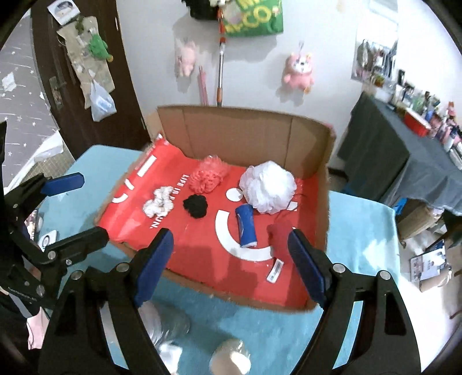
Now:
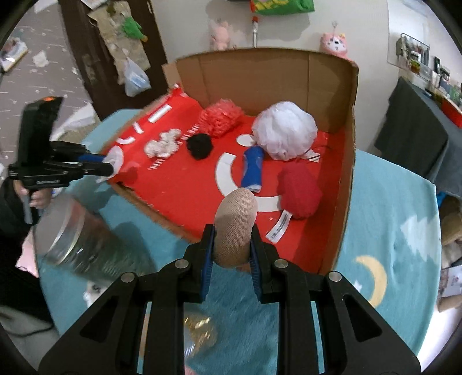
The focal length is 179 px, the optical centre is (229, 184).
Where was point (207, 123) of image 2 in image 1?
[199, 183]
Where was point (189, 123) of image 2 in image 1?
[177, 175]
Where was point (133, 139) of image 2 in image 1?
[126, 196]
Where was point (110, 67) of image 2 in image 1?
[76, 91]
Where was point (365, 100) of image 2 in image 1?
[328, 115]
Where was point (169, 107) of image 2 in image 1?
[155, 158]
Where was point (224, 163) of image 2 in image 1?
[221, 220]
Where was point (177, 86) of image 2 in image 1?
[160, 137]
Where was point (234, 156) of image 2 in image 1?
[228, 213]
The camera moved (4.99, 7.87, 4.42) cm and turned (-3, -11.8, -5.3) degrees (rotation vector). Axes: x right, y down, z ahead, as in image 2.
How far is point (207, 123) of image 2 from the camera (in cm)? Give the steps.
Same point in image 1: (199, 183)
Lens distortion: small
Corrected for the turn = (199, 183) rotated by (3, 11.8, 5.3) degrees = (237, 173)
Parallax in y = 173 − 123 = 50 px
Pixels from centre = 173 − 184 = -11 px
Depth = (focal length × move down − pixels from centre × move ahead) ÷ parallax = (179 × 7.87 − (-11) × 4.42) ÷ 50 = (1408.73 − (-48.62)) ÷ 50 = 1457.35 ÷ 50 = 29.1 cm
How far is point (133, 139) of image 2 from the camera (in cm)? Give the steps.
Same point in image 1: (126, 196)
Lens distortion: too large to triangulate
Depth by eye ≈ 30.7 cm
